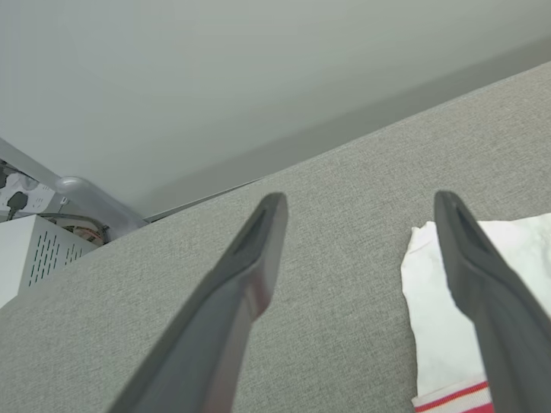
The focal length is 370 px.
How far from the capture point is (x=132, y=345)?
31.4 centimetres

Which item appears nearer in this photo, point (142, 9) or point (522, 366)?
point (522, 366)

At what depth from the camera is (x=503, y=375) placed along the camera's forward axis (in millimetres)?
61

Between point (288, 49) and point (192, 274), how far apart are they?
29.3cm

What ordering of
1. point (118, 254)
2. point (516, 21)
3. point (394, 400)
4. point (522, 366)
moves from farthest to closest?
point (516, 21) → point (118, 254) → point (394, 400) → point (522, 366)

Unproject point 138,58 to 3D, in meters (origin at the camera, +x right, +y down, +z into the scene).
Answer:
(-0.152, -0.167, 0.433)

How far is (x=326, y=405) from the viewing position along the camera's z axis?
0.247 m

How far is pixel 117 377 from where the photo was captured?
30.6 cm

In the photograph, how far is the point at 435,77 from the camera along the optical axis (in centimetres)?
54.3

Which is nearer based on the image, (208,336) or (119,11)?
(208,336)

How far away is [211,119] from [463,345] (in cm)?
43.0

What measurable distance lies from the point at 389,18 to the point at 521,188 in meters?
0.286

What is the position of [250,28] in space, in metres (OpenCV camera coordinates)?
(-0.029, -0.204, 0.421)

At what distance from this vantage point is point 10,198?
0.958 m

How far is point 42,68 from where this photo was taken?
42.6 cm

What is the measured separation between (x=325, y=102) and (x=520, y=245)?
369mm

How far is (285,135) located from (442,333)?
1.380ft

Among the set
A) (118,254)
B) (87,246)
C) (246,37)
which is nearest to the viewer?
(118,254)

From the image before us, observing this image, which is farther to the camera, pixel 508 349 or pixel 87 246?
pixel 87 246

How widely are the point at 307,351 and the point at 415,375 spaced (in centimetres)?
7.5

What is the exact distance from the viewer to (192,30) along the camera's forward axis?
414mm

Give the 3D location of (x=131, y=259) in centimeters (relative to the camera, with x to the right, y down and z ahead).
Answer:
(-12.7, 4.7, 36.4)

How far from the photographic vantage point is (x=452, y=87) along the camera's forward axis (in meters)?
0.570
